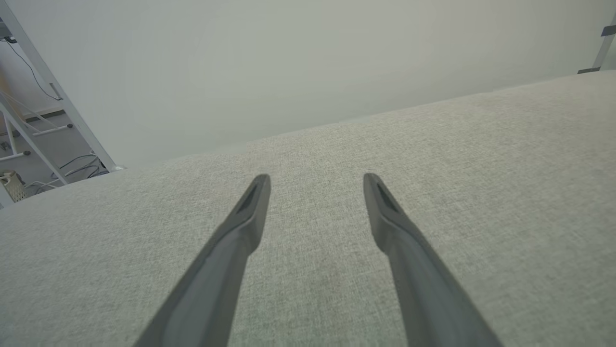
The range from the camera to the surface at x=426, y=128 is 25.2 cm.
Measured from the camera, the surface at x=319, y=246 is 14.6 cm away.
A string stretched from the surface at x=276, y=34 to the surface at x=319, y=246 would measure 42.4 cm.
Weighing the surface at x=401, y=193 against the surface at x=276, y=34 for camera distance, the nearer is the surface at x=401, y=193.
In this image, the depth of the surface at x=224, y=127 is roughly 54.1 cm.
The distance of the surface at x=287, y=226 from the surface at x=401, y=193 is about 8.6 cm.
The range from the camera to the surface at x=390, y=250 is 7.7 cm.
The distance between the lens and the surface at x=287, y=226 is 16.4 cm.
